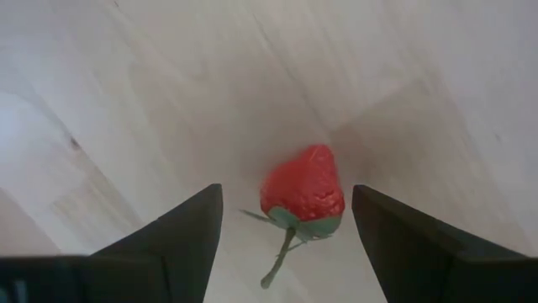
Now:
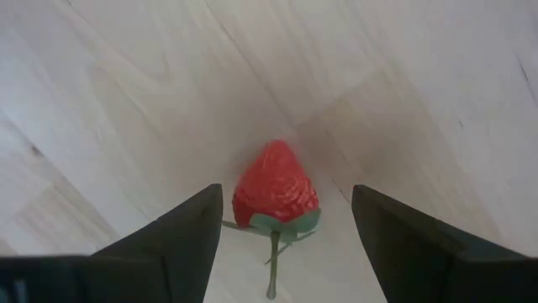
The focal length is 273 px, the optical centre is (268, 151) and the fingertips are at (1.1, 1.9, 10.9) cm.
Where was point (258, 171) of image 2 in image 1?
[289, 172]
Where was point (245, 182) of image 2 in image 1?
[275, 182]
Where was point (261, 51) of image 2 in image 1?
[298, 56]
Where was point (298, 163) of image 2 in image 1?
[331, 167]
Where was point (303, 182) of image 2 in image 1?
[334, 185]
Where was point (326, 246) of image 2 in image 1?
[345, 246]
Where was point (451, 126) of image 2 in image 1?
[487, 139]
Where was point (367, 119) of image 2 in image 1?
[400, 128]
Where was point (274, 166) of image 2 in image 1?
[309, 168]
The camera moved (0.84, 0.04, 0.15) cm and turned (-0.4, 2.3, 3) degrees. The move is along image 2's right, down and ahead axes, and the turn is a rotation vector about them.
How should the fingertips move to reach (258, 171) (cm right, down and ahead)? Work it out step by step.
In image 1: (289, 172)
Lens distortion: small
With the camera's turn undone = (289, 172) rotated by (0.4, -2.3, -3) degrees = (279, 169)
Parallax in x = 279 − 258 = 21 px
Pixels from centre = 279 − 268 = 11 px
Depth = (focal length × move right − pixels from centre × move ahead) ÷ parallax = (273 × 0.84 − 11 × 0.15) ÷ 21 = (229.32 − 1.65) ÷ 21 = 227.67 ÷ 21 = 10.8 cm
Right of the camera = (x − centre x) × depth ÷ focal length = (258 − 268) × 10.8 ÷ 273 = -0.4 cm
Down from the camera = (y − centre y) × depth ÷ focal length = (171 − 151) × 10.8 ÷ 273 = 0.8 cm
Offset = (right, down, depth) − fingertips = (-0.4, 0.8, 10.8) − (1.1, 1.9, 10.9) = (-1.5, -1.1, -0.1) cm
If I closed now, would that point be between the fingertips? maybe
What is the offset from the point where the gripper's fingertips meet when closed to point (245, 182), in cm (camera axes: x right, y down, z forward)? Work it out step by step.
In image 1: (275, 182)
Lens distortion: small
With the camera's turn undone = (275, 182) rotated by (0.4, -2.3, -3) degrees = (266, 180)
Parallax in x = 266 − 245 = 21 px
Pixels from centre = 266 − 268 = -2 px
Depth = (focal length × move right − pixels from centre × move ahead) ÷ parallax = (273 × 0.84 − (-2) × 0.15) ÷ 21 = (229.32 − (-0.3)) ÷ 21 = 229.62 ÷ 21 = 10.9 cm
Right of the camera = (x − centre x) × depth ÷ focal length = (245 − 268) × 10.9 ÷ 273 = -0.9 cm
Down from the camera = (y − centre y) × depth ÷ focal length = (182 − 151) × 10.9 ÷ 273 = 1.2 cm
Offset = (right, down, depth) − fingertips = (-0.9, 1.2, 10.9) − (1.1, 1.9, 10.9) = (-2.0, -0.7, 0.0) cm
If I closed now, would that point be between the fingertips? yes
